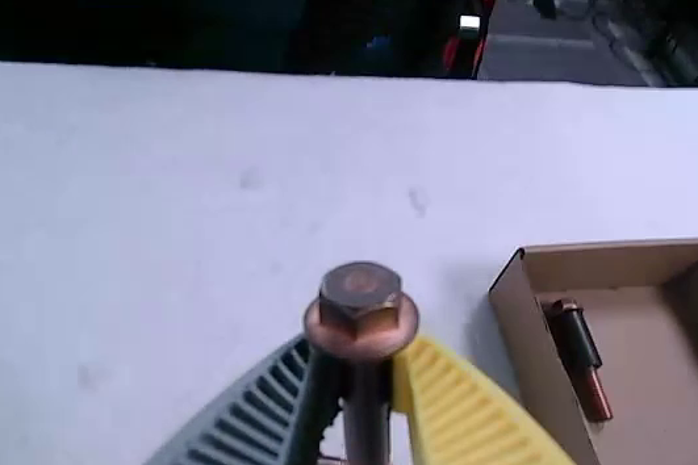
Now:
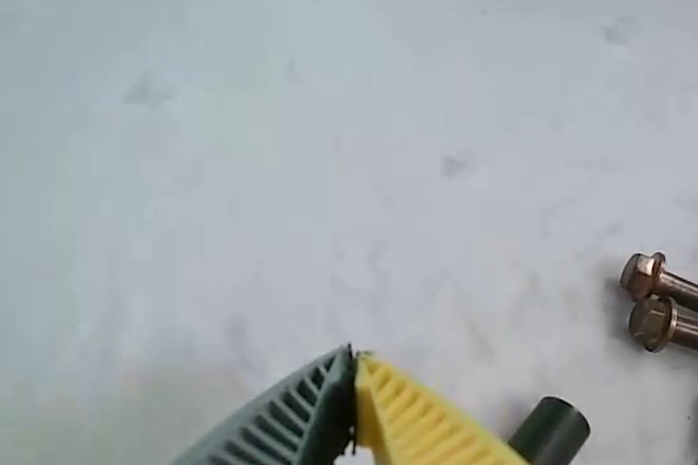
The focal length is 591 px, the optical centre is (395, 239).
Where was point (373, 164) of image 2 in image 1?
[5, 391]
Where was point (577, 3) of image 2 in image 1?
[214, 146]
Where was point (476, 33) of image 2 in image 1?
[112, 201]
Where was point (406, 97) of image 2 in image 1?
[38, 298]
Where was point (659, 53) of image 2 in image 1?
[286, 194]
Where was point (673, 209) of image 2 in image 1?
hidden
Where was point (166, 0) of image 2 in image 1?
out of view
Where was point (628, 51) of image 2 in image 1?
[260, 198]
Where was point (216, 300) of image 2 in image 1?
out of view
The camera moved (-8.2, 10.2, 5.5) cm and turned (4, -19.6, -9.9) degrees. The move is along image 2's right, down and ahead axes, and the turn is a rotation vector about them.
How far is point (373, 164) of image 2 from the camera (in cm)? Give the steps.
Same point in image 1: (5, 391)
Lens distortion: small
Without the rotation = (5, 391) rotated by (-4, 19.6, 9.9) degrees = (226, 365)
Parallax in y = 365 - 164 = 201 px
Pixels from centre = 365 - 239 = 126 px
Depth = (focal length · move down - pixels from centre · move ahead) / parallax = (591 · 10.2 - 126 · 5.5) / 201 = (6028.2 - 693) / 201 = 5335.2 / 201 = 26.5 cm
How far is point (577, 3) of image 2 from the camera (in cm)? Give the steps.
Same point in image 1: (214, 146)
Lens distortion: small
Without the rotation = (214, 146) rotated by (-4, 19.6, 9.9) degrees = (435, 180)
Parallax in y = 180 - 3 = 177 px
Pixels from centre = 180 - 239 = -59 px
Depth = (focal length · move down - pixels from centre · move ahead) / parallax = (591 · 10.2 - (-59) · 5.5) / 177 = (6028.2 - (-324.5)) / 177 = 6352.7 / 177 = 35.9 cm
